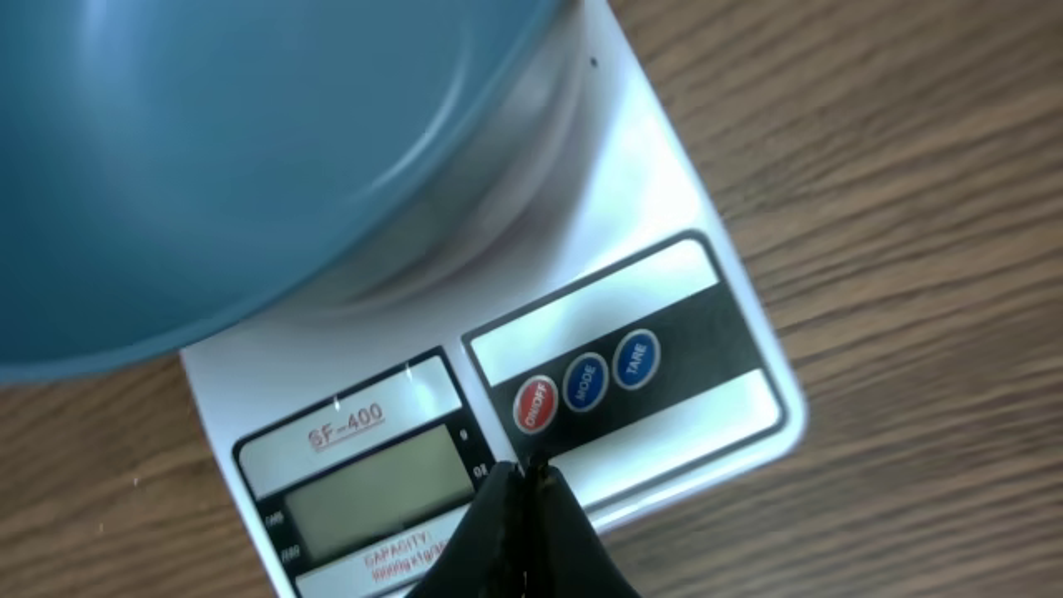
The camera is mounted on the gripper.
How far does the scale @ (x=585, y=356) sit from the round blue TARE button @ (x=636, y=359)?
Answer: 1.3 cm
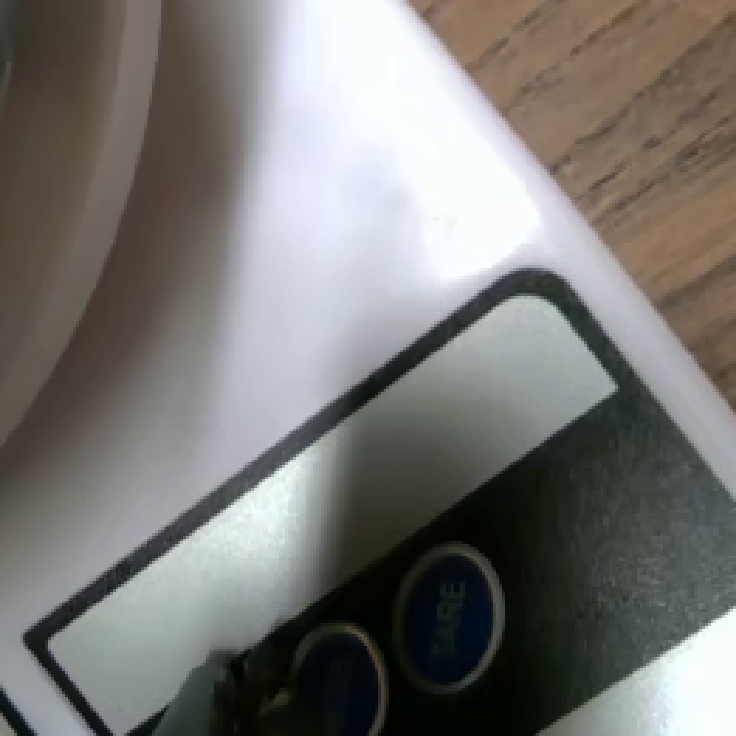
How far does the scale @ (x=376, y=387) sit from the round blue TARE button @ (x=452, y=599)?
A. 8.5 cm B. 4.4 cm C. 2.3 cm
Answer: C
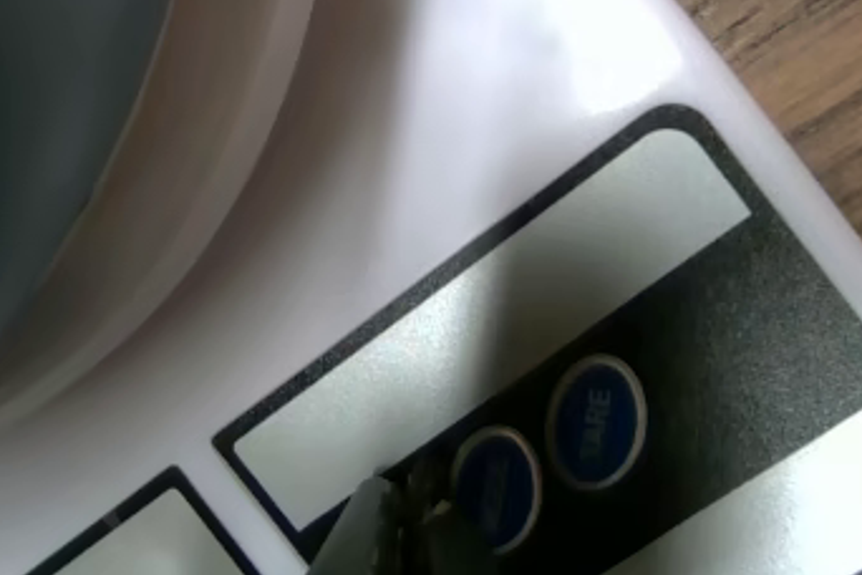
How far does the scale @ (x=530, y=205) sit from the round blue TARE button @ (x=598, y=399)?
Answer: 2.3 cm
